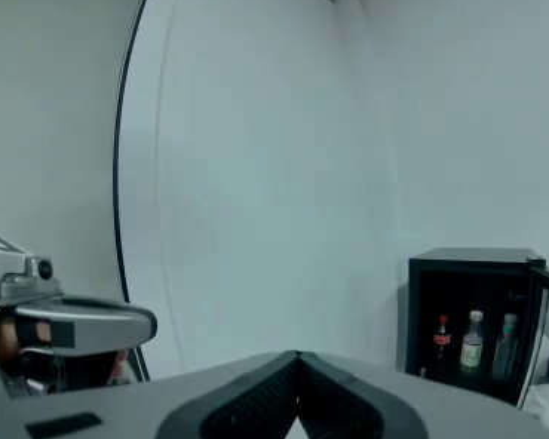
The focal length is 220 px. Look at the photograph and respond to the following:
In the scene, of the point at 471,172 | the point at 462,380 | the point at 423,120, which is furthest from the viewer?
the point at 423,120

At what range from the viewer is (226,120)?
27.19 inches

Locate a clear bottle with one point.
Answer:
(474,338)

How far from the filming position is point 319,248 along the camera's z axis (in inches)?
33.85

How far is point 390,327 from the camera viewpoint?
2.991ft

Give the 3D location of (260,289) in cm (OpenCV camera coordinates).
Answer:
(-4.8, 22.6, 69.9)

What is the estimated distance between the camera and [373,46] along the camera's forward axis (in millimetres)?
1013

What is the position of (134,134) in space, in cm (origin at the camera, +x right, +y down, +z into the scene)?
(-37.0, -22.9, 54.1)

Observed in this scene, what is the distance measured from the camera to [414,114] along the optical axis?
878mm

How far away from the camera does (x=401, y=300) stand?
0.91 m

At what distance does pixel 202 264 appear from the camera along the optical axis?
2.004 feet

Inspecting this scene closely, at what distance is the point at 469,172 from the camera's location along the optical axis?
2.291 feet

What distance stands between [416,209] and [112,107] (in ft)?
3.79

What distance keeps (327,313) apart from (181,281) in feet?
1.93

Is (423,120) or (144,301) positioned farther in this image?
(423,120)

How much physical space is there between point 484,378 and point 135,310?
90.4cm

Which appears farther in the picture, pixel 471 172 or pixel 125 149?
pixel 471 172

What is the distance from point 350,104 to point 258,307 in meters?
1.06
